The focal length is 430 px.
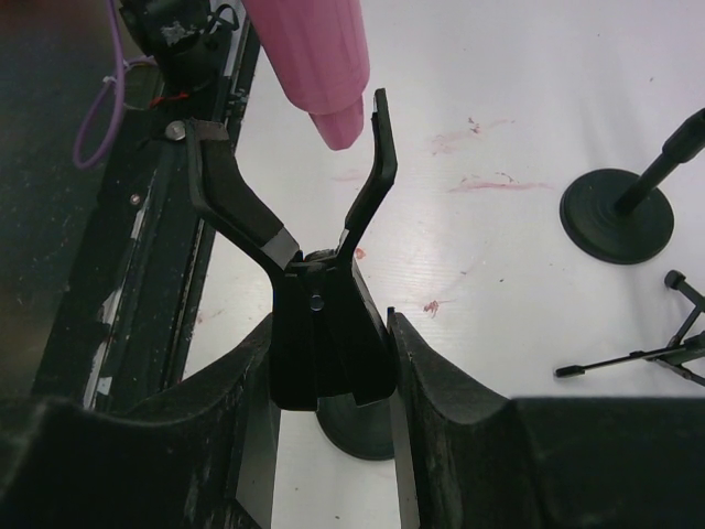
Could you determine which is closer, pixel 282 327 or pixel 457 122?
pixel 282 327

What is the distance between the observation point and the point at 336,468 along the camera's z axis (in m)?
0.371

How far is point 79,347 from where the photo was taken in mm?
424

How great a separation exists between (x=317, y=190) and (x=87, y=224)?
26.2cm

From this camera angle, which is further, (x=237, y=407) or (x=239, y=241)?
(x=239, y=241)

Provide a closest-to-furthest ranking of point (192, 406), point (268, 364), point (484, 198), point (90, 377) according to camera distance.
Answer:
point (192, 406) → point (268, 364) → point (90, 377) → point (484, 198)

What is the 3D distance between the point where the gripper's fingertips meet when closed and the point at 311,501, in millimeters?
279

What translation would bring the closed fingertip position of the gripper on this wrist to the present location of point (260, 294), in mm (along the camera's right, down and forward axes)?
(-90, 9, 291)

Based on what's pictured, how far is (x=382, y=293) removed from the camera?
43.4 cm

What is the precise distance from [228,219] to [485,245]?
0.380 metres

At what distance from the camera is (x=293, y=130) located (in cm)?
52.4

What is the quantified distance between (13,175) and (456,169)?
527 mm

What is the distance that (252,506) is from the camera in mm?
91

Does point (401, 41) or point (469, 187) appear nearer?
point (469, 187)

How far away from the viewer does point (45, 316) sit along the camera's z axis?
0.439 meters

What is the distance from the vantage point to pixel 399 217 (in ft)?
1.536

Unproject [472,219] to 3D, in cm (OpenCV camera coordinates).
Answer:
(12.5, -5.0, 46.3)

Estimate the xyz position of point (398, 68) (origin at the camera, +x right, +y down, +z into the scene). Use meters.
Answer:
(0.055, -0.256, 0.557)

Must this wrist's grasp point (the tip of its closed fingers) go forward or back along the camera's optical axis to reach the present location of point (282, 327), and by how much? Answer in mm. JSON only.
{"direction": "back", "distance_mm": 30}

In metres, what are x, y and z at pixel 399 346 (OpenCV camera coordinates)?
(0.011, 0.020, 0.111)

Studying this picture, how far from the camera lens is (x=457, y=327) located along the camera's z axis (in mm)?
416

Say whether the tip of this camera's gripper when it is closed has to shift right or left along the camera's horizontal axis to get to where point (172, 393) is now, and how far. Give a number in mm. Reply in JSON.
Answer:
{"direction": "left", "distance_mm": 29}

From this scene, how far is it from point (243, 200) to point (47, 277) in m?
0.452

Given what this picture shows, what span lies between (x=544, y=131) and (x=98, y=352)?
0.540 metres

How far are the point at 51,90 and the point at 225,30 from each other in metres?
0.244

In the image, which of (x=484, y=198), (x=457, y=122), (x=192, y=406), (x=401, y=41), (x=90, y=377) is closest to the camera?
(x=192, y=406)

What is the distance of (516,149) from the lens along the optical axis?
1.629 ft
